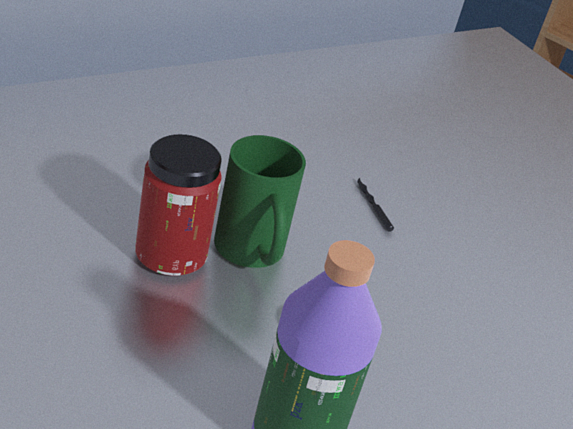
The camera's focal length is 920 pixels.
direct distance the jar at (178,204)–the mug at (258,200)	2.9 inches
the jar at (178,204) z-depth	29.6 inches
depth of the mug at (258,200)	31.1 inches
range to pixel (243,315)	31.0 inches
measured distance the bottle at (322,346) to pixel (243,315)	8.2 inches
pixel (350,372)/pixel (227,148) farther from lens	pixel (227,148)
additional distance pixel (179,171) beyond pixel (331,422)	4.2 inches
